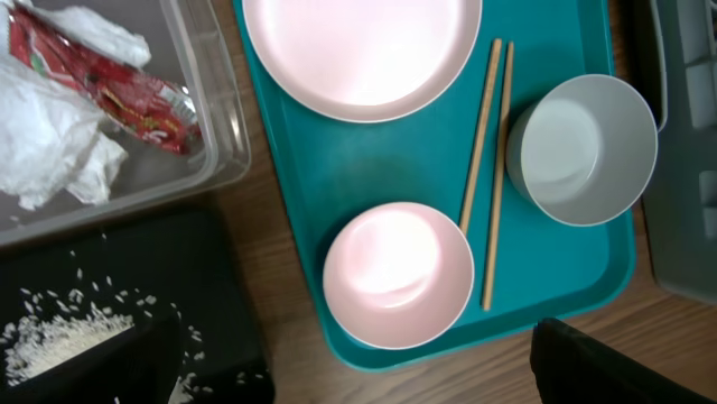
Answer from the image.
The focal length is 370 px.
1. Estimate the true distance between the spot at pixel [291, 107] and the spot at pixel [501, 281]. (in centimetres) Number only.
25.0
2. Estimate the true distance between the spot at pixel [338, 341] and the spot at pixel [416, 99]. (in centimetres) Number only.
22.2
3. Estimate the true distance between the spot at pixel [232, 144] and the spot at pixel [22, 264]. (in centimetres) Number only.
19.9
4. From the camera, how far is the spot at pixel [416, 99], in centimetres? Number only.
30.2
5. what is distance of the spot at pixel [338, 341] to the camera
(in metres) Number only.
0.328
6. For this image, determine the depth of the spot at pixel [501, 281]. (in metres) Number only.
0.346
